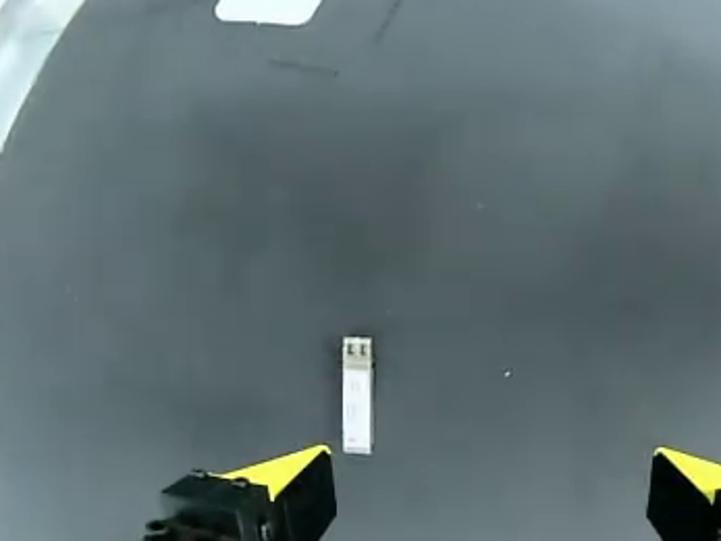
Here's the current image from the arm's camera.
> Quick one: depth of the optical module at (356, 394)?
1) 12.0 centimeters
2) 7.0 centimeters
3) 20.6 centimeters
3
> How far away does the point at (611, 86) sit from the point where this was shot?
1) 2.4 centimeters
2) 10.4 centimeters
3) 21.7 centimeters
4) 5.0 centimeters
3
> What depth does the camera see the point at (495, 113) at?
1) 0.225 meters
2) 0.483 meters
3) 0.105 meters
1
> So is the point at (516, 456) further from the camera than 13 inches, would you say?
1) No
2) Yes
1
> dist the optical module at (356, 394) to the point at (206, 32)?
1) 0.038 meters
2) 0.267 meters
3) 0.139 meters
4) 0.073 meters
2
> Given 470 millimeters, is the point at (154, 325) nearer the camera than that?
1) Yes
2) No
1
